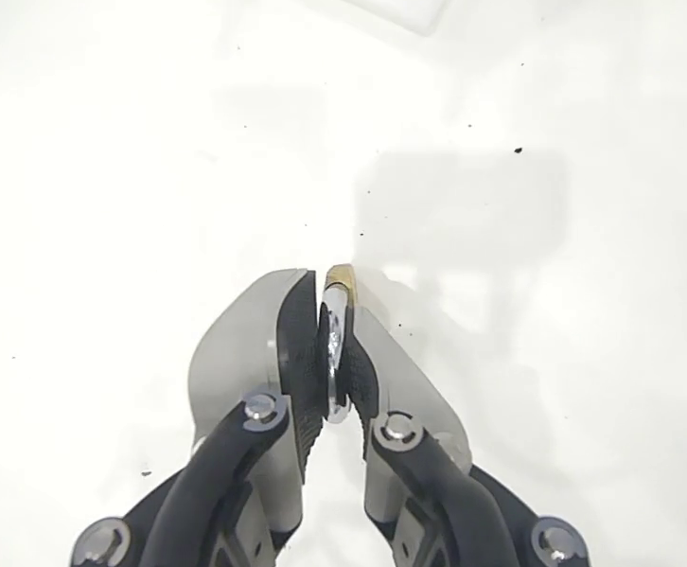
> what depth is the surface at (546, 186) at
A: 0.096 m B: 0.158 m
B
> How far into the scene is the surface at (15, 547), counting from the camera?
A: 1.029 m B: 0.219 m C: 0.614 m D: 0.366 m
B
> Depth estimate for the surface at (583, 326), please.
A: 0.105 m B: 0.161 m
B
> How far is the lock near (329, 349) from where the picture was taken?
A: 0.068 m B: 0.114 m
B
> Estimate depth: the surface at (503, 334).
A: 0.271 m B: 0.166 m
B
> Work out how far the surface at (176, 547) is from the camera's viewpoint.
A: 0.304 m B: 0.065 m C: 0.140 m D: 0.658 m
B
